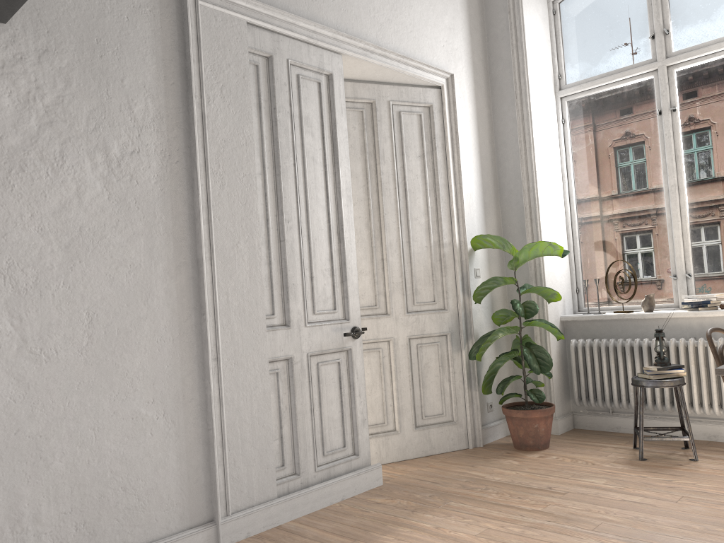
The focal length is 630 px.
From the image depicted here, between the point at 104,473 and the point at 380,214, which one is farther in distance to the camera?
the point at 380,214

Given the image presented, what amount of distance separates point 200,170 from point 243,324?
0.85 meters

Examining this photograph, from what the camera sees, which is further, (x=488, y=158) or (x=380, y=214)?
(x=488, y=158)

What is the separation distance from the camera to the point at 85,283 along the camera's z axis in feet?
9.15

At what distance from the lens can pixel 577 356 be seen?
16.8ft

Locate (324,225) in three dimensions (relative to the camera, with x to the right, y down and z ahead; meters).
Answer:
(-0.24, -0.32, 3.93)

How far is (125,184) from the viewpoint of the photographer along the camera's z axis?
2958 mm

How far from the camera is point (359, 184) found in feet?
15.1

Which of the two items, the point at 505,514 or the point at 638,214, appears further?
the point at 638,214

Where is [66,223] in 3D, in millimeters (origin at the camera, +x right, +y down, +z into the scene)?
(-1294, -236, 2748)

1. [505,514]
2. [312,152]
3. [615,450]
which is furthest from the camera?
[615,450]

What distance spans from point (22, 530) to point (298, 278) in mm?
1851

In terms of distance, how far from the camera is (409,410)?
463cm

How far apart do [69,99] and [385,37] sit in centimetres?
239

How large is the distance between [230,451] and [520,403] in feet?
8.33

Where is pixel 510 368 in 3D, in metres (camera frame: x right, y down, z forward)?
(1.26, 0.78, 5.32)

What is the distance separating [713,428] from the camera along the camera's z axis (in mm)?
4515

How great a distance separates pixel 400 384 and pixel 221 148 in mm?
2198

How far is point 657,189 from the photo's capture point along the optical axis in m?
4.99

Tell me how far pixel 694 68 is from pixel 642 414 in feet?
8.75

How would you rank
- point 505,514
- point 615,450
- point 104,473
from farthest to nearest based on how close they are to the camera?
point 615,450
point 505,514
point 104,473

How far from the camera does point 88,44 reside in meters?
2.88

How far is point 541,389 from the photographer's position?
5.12 meters
